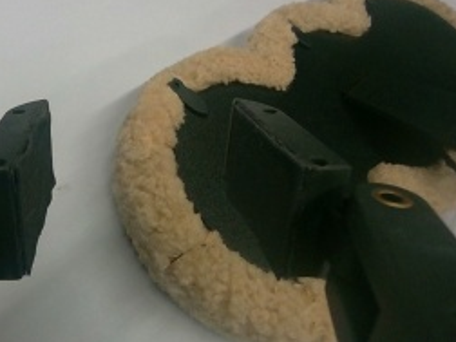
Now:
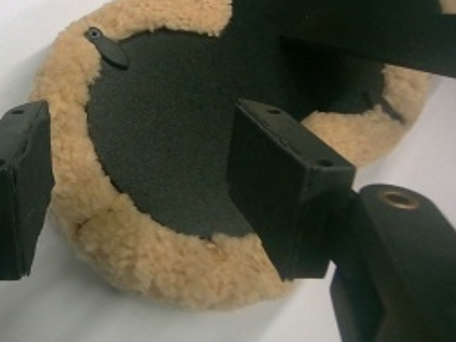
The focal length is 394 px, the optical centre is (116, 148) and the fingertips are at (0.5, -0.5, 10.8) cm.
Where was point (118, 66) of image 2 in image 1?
[199, 113]
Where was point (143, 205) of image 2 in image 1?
[232, 243]
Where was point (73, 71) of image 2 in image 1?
[162, 116]
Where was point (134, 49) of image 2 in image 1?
[212, 99]
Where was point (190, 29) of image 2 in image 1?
[260, 84]
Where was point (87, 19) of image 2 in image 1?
[170, 71]
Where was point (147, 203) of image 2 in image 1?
[235, 242]
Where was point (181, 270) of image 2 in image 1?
[274, 308]
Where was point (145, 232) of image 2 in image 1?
[237, 269]
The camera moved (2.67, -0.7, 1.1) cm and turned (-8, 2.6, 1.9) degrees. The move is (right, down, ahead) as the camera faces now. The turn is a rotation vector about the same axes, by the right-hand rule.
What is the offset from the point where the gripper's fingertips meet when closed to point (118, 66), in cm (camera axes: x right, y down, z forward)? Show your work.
In image 1: (199, 113)
Lens distortion: small
With the camera's turn undone = (199, 113) rotated by (8, -2.6, -1.9) degrees = (180, 55)
Shift in x = 180 - 118 = 62 px
Pixels from centre = 180 - 116 = 64 px
Depth = (focal length · move right - pixels from centre · move ahead) / shift = (394 · 2.67 - 64 · 1.1) / 62 = (1051.98 - 70.4) / 62 = 981.58 / 62 = 15.8 cm
Right of the camera = (x - centre x) · depth / focal length = (118 - 116) · 15.8 / 394 = 0.1 cm
Down from the camera = (y - centre y) · depth / focal length = (66 - 148) · 15.8 / 394 = -3.3 cm
Offset = (right, down, depth) - fingertips = (0.1, -3.3, 15.8) - (0.5, -0.5, 10.8) = (-0.4, -2.8, 5.0) cm
Between the fingers? no
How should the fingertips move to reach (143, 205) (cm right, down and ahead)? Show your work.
In image 1: (232, 243)
Lens distortion: small
With the camera's turn undone = (232, 243) rotated by (8, -2.6, -1.9) degrees = (212, 182)
Shift in x = 212 - 143 = 69 px
Pixels from centre = 212 - 116 = 96 px
Depth = (focal length · move right - pixels from centre · move ahead) / shift = (394 · 2.67 - 96 · 1.1) / 69 = (1051.98 - 105.6) / 69 = 946.38 / 69 = 13.7 cm
Right of the camera = (x - centre x) · depth / focal length = (143 - 116) · 13.7 / 394 = 0.9 cm
Down from the camera = (y - centre y) · depth / focal length = (205 - 148) · 13.7 / 394 = 2.0 cm
Offset = (right, down, depth) - fingertips = (0.9, 2.0, 13.7) - (0.5, -0.5, 10.8) = (0.4, 2.5, 2.9) cm
Between the fingers? no
